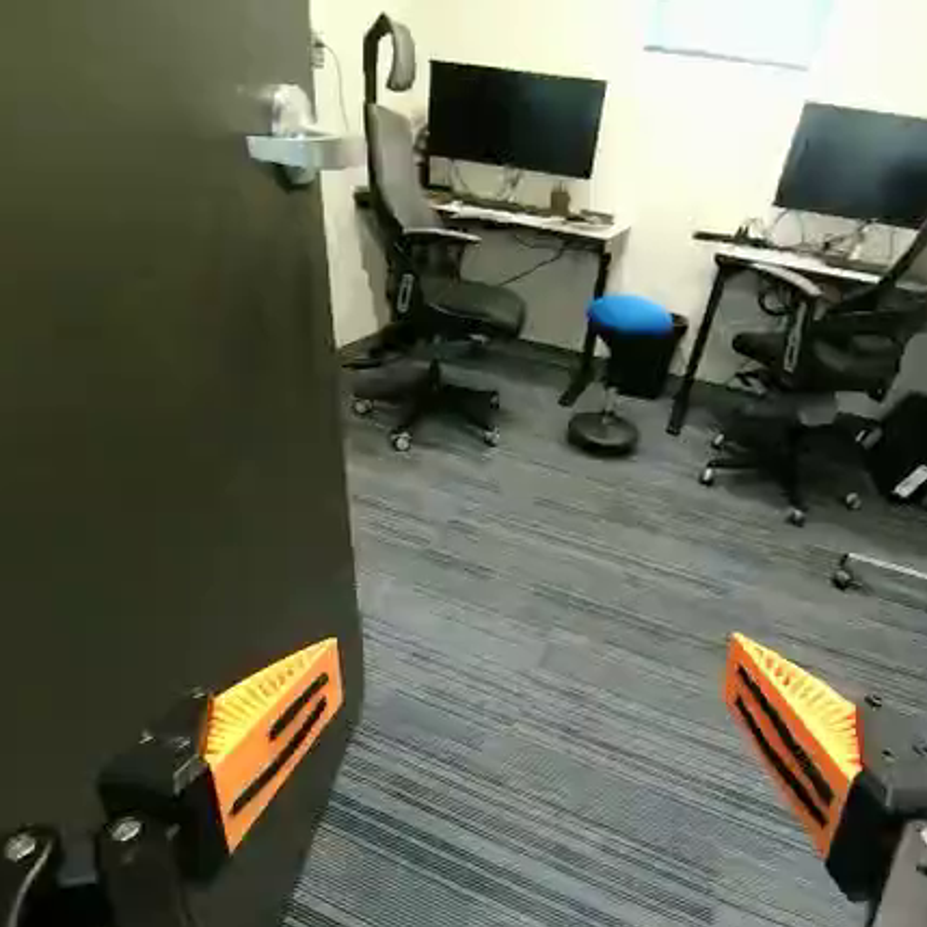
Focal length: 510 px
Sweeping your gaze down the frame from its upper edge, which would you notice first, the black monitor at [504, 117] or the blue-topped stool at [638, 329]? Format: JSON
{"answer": "the black monitor"}
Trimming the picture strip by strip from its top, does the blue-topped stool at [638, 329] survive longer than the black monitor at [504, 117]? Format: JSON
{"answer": "yes"}
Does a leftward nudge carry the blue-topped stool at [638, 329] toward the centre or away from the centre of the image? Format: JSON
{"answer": "toward the centre"}
